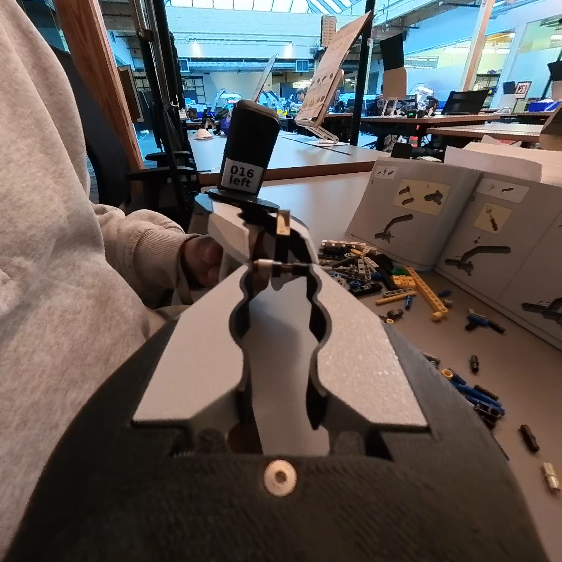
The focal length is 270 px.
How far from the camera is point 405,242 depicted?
1.230ft

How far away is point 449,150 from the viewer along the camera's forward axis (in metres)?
0.374

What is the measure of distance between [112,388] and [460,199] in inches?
15.14

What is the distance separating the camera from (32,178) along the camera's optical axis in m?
0.180

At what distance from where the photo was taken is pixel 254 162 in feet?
0.918

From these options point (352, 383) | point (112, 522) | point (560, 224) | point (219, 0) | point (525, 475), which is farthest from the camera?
point (219, 0)

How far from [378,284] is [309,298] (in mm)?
237

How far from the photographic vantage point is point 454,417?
63mm

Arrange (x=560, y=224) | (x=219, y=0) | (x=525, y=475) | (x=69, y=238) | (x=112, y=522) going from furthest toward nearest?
(x=219, y=0), (x=560, y=224), (x=69, y=238), (x=525, y=475), (x=112, y=522)

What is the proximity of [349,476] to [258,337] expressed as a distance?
0.746 feet

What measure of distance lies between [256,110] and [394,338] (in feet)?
0.797

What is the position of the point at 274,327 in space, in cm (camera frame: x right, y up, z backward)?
(-0.6, -5.0, -28.4)

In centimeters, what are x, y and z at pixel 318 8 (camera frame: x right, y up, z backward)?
(70.2, 496.1, -515.2)

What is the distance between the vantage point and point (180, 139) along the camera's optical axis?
1.669 metres

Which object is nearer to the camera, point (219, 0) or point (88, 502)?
point (88, 502)

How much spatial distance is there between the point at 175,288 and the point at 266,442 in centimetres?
20.5

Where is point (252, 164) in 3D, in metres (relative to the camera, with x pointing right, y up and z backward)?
(-0.029, 0.117, -0.280)

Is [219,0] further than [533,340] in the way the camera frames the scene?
Yes

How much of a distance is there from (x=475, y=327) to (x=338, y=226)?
302mm

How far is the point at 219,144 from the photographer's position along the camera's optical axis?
1.489 m

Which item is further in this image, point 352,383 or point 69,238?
point 69,238

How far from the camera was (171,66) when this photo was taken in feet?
2.283

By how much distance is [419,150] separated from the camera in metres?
2.469
